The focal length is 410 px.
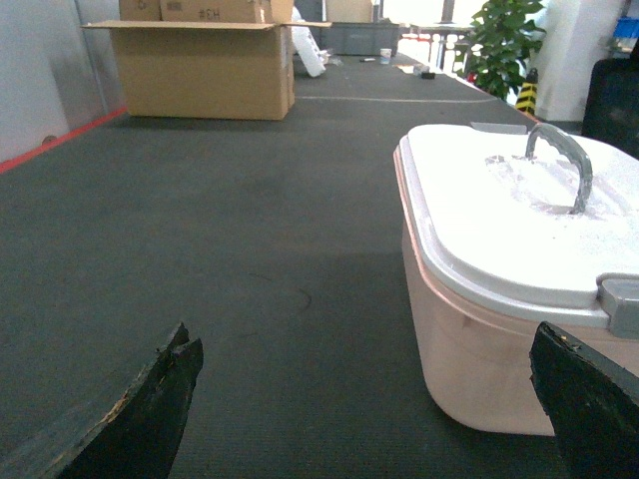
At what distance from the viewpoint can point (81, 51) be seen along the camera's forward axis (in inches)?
43.33

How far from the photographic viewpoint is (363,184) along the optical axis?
76.2 cm

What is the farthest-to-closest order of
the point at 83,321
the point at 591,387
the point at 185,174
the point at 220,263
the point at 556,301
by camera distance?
the point at 185,174 → the point at 220,263 → the point at 83,321 → the point at 556,301 → the point at 591,387

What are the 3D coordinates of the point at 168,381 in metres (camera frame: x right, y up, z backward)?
(-0.034, -0.028, -0.085)

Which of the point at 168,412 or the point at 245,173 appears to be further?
the point at 245,173

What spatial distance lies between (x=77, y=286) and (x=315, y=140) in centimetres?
67.2

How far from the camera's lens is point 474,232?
26.1cm

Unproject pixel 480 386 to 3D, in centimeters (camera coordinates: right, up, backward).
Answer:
(10.2, -9.2, -27.0)

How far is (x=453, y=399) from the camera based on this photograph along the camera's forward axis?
300 mm

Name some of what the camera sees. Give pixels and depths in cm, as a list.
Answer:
- box (479, 350): 25.2 cm

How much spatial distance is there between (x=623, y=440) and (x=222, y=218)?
0.612 meters

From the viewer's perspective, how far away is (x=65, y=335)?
402 millimetres

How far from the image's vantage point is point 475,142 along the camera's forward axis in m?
0.432

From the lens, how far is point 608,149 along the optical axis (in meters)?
0.428

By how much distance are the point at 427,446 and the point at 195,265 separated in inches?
13.68

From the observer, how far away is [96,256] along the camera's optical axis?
529mm

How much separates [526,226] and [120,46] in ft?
3.792

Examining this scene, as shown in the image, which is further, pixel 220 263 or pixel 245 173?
pixel 245 173
